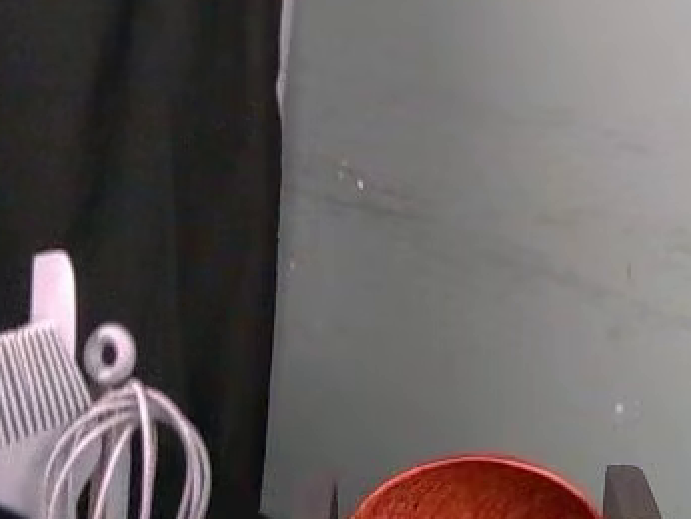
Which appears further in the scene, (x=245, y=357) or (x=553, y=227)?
(x=245, y=357)

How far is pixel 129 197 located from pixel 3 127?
0.477ft

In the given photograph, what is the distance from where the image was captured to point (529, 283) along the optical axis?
2.427 ft

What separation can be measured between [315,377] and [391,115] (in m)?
0.326

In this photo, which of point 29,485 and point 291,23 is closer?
point 29,485

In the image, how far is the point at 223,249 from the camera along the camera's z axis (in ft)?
2.985

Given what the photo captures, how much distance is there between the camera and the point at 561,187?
702 mm

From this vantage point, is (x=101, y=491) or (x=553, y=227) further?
(x=553, y=227)

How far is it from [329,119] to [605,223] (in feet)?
1.080

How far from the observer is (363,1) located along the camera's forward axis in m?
0.805

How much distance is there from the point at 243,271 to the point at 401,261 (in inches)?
7.68

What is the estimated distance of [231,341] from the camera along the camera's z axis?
944 millimetres

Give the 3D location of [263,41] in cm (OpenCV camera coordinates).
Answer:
(-8.7, -23.5, 84.5)

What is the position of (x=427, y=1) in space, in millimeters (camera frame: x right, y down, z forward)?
(81, -254, 756)

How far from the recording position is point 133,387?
233mm

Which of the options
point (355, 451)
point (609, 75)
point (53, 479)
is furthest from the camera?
point (355, 451)

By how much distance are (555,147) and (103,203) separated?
1.541ft

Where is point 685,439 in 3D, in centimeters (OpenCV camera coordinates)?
(29.5, 15.7, 66.9)

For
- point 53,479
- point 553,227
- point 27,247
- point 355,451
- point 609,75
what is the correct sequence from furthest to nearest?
point 355,451 > point 27,247 > point 553,227 > point 609,75 > point 53,479

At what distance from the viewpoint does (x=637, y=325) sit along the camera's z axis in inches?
26.74

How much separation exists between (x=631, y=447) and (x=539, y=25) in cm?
39.1

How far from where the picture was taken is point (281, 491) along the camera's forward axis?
3.323 ft

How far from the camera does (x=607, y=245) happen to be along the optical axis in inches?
26.97
